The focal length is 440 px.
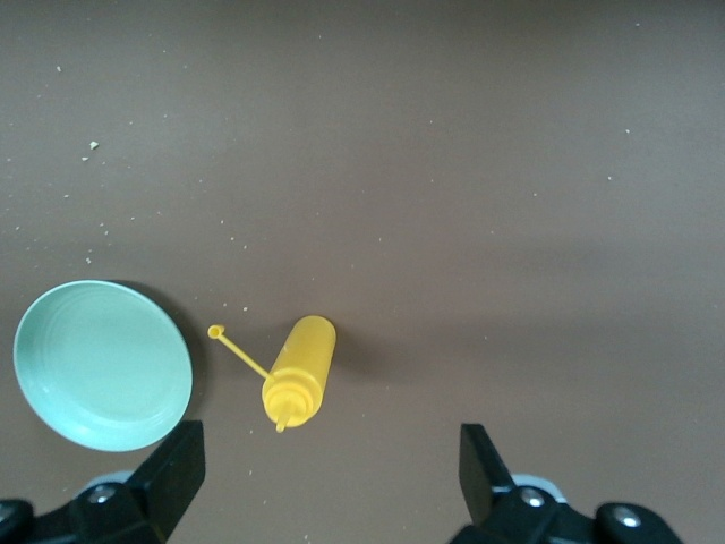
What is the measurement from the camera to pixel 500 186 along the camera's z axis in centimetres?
43.5

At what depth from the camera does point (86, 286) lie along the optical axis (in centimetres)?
45.8

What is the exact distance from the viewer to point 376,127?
1.410ft

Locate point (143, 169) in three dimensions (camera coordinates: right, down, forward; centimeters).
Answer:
(-23.0, -10.8, 45.0)

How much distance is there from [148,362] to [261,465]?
177mm

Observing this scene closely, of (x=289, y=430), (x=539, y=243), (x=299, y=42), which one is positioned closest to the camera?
(x=299, y=42)

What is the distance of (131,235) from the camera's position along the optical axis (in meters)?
0.47

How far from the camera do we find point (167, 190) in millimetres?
454

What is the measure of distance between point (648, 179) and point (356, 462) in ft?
1.42

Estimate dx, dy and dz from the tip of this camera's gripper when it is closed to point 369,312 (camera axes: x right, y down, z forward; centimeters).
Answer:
(1.5, -1.9, 30.5)

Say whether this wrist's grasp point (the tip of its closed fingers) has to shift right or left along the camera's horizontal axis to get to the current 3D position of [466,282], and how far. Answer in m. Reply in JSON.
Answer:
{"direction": "right", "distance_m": 0.115}

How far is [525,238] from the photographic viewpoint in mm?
444

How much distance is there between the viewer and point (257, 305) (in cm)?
47.4

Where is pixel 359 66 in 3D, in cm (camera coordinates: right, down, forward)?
(-0.6, -19.9, 41.9)

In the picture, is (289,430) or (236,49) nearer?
(236,49)

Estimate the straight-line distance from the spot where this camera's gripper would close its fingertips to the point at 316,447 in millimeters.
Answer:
373

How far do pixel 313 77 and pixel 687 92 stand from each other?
1.162 feet

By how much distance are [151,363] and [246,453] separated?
0.15m

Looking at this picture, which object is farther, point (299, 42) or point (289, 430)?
point (289, 430)

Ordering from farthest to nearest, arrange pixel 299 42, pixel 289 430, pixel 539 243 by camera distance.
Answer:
pixel 289 430 > pixel 539 243 > pixel 299 42

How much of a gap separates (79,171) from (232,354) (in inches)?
9.84

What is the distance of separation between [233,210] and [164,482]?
0.36 meters

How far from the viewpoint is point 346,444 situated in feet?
1.65

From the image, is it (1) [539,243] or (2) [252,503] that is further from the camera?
(2) [252,503]

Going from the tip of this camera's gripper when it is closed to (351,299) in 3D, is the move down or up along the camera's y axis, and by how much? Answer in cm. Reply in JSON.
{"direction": "up", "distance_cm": 3.2}

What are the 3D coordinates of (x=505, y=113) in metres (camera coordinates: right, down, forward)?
(0.135, -0.154, 0.421)

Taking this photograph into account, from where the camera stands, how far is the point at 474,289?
457 millimetres
